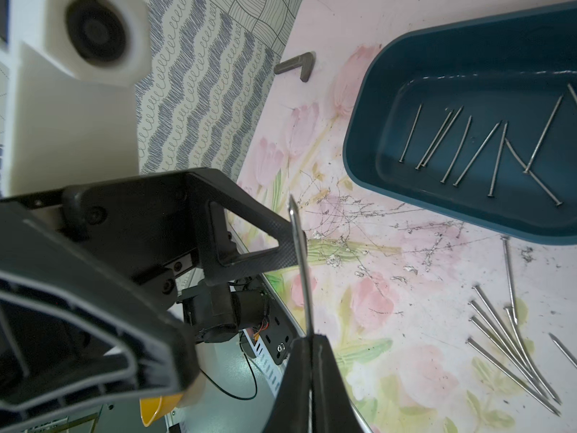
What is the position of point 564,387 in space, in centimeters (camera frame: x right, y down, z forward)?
(23.1, 13.3, 18.6)

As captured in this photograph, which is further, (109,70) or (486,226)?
(486,226)

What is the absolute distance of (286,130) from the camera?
495 mm

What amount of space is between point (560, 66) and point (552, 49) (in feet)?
0.07

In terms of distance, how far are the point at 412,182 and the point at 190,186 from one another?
25.9 centimetres

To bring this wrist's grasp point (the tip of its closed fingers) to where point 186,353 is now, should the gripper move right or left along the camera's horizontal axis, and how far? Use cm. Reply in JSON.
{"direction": "left", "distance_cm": 3.3}

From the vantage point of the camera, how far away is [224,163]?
2.107ft

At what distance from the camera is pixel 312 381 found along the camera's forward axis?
74 mm

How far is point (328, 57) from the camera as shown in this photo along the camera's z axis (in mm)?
428

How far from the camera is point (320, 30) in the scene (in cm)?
45.1

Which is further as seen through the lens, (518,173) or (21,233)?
(518,173)

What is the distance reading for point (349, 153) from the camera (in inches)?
11.80

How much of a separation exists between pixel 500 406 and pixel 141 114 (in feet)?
2.18

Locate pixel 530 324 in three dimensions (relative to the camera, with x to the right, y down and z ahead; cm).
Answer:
(22.1, 9.2, 20.4)

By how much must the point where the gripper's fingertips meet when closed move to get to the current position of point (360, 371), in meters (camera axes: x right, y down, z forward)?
(0.089, 0.147, 0.228)

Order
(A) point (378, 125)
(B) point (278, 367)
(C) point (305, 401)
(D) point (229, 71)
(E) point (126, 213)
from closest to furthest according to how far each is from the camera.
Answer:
1. (C) point (305, 401)
2. (E) point (126, 213)
3. (A) point (378, 125)
4. (B) point (278, 367)
5. (D) point (229, 71)

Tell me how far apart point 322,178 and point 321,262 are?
131 millimetres

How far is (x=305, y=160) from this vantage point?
44.5cm

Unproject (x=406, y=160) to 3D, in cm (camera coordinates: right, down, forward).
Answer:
(15.3, -6.7, 30.0)

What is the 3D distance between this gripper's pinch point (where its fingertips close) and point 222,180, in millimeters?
95

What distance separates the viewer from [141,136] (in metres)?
0.52

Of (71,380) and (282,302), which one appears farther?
(282,302)

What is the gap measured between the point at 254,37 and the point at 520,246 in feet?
1.93

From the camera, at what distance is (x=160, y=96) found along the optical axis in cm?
50.0

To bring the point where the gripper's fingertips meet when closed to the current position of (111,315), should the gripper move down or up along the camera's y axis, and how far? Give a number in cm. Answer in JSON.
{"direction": "up", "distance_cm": 2.7}

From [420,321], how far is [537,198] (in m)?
0.17

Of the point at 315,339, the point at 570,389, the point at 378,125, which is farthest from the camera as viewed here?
the point at 378,125
